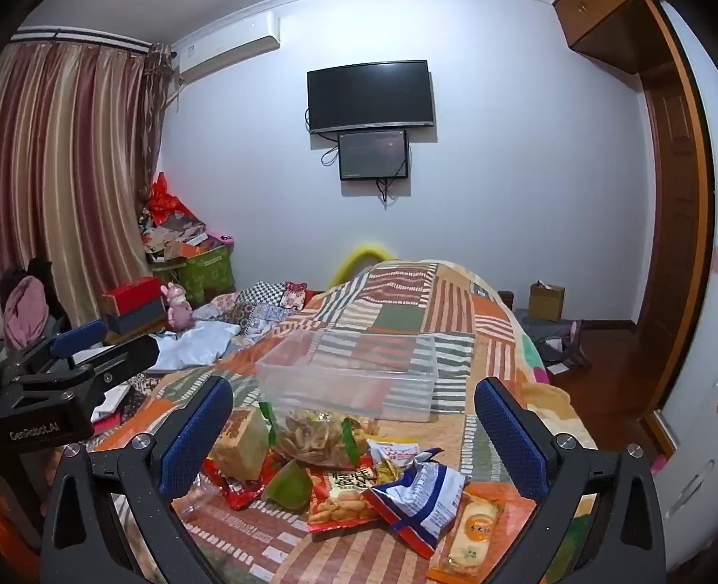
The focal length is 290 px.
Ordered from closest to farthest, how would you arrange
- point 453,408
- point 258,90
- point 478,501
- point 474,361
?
1. point 478,501
2. point 453,408
3. point 474,361
4. point 258,90

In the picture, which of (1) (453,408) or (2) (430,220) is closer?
(1) (453,408)

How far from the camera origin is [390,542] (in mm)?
181

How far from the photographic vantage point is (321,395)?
380 millimetres

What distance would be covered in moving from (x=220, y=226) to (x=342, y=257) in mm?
941

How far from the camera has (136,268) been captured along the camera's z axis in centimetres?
147.1

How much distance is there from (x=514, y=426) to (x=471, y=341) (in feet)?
1.72

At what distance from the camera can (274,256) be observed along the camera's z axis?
189.8 centimetres

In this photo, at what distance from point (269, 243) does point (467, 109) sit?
153.5cm

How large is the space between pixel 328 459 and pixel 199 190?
218.0cm

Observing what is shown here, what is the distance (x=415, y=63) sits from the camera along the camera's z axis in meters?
1.26

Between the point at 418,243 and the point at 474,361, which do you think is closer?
the point at 474,361

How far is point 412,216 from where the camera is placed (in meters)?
1.65

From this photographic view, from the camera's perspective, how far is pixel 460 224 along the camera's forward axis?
160.8cm

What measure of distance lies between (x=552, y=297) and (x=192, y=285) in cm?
206.8

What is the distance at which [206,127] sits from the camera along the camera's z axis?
1.66 metres

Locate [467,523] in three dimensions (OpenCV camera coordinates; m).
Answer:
(0.105, 0.219, 0.194)

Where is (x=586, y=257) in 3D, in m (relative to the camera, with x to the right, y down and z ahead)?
(1.534, -0.242, 1.483)

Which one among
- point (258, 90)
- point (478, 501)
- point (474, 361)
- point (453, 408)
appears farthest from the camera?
point (258, 90)

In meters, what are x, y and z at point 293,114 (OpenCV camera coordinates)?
(-0.412, -1.136, 1.556)

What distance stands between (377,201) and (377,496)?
1.63m

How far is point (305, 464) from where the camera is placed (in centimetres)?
25.7

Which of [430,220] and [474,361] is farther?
[430,220]
